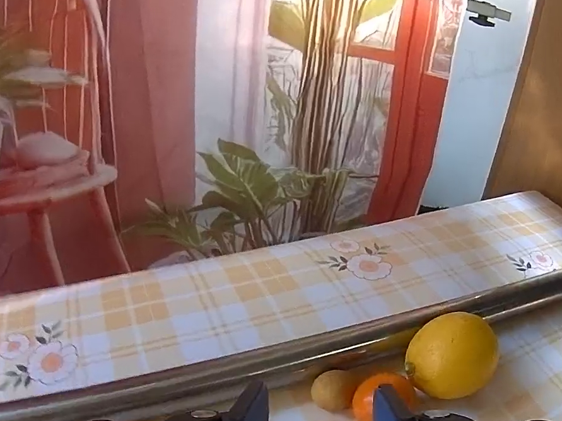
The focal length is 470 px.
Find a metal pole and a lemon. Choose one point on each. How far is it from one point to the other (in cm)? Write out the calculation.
Metal pole: pixel (199, 385), depth ≈ 26.2 cm
Lemon: pixel (451, 360), depth ≈ 27.4 cm
Offset across the image ≈ 14.9 cm
Depth offset = 27.4 − 26.2 = 1.2 cm
Total distance = √(offset across the image² + depth offset²) = √(14.9² + 1.2²) = 14.9 cm
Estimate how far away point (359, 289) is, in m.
0.384
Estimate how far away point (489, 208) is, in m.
0.530
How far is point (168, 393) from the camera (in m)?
0.255
